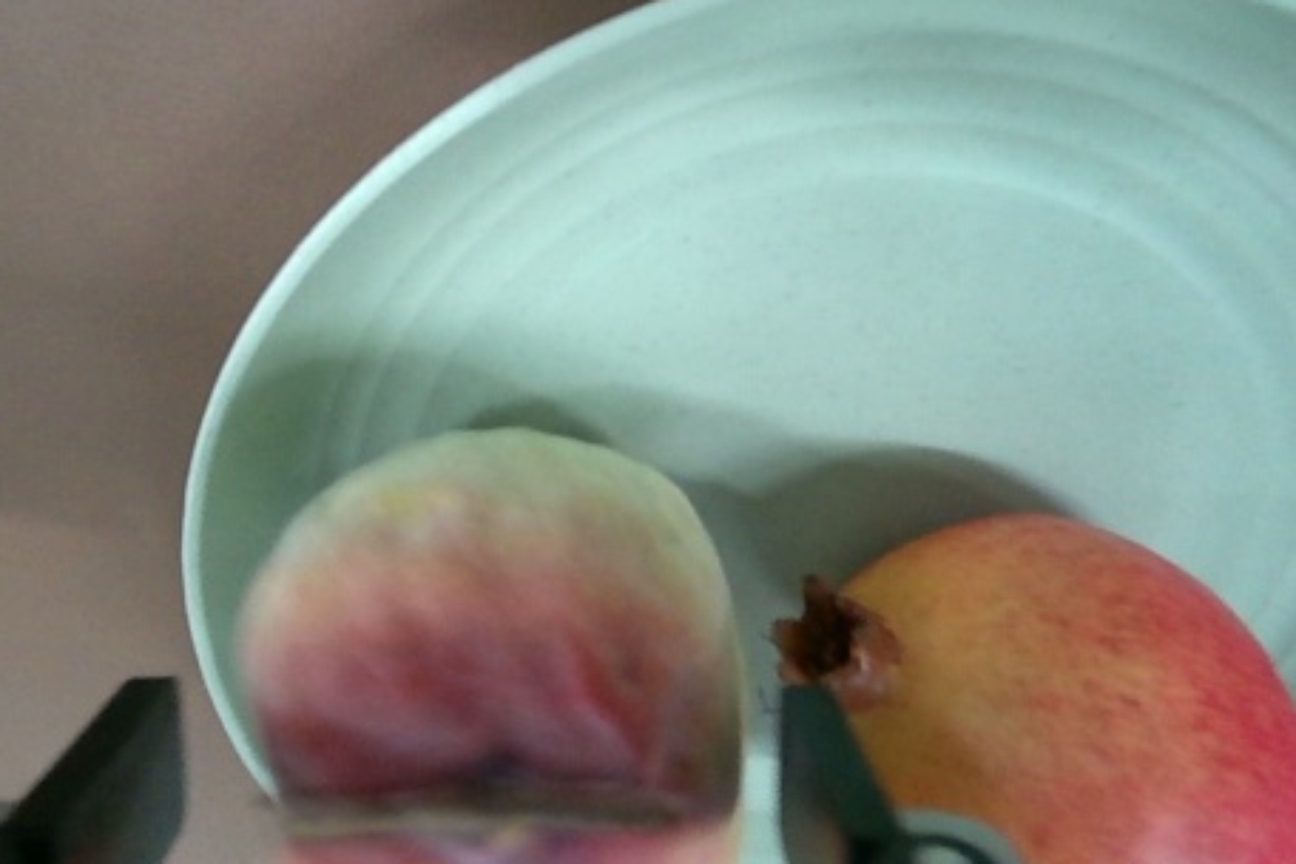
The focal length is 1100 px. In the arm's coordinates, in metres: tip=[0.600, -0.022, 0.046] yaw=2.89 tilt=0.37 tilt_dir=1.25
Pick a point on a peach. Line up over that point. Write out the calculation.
Peach: pixel (493, 697)
Spot straight below the gripper: (489, 717)
Offset right in the image ≈ 0.002 m
Offset up in the image ≈ 0.020 m
Image right, in the arm's axes = (cos(yaw), sin(yaw)) = (cos(2.89), sin(2.89)) = (-0.969, 0.249)
Image up, in the arm's axes = (-sin(yaw), cos(yaw)) = (-0.249, -0.969)
Move = offset right × image right + offset up × image up = 0.002 × (-0.969, 0.249) + 0.020 × (-0.249, -0.969) = (-0.007, -0.019) m
New position = tip + move = (0.600, -0.022) + (-0.007, -0.019) = (0.593, -0.041) m
Length of the move = √((-0.007)² + (-0.019)²) = 0.02025 m
Lined up before moving (within 0.02 m)? 0.02025 ≥ 0.02, so no
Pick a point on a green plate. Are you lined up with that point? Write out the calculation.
Green plate: pixel (1010, 200)
Spot straight below the gripper: (489, 717)
Offset right in the image ≈ 0.079 m
Offset up in the image ≈ 0.067 m
Image right, in the arm's axes = (cos(yaw), sin(yaw)) = (cos(2.89), sin(2.89)) = (-0.969, 0.249)
Image up, in the arm's axes = (-sin(yaw), cos(yaw)) = (-0.249, -0.969)
Move = offset right × image right + offset up × image up = 0.079 × (-0.969, 0.249) + 0.067 × (-0.249, -0.969) = (-0.093, -0.045) m
New position = tip + move = (0.600, -0.022) + (-0.093, -0.045) = (0.507, -0.067) m
Length of the move = √((-0.093)² + (-0.045)²) = 0.103 m
Lined up (within 0.02 m)? 0.103 ≥ 0.02, so no
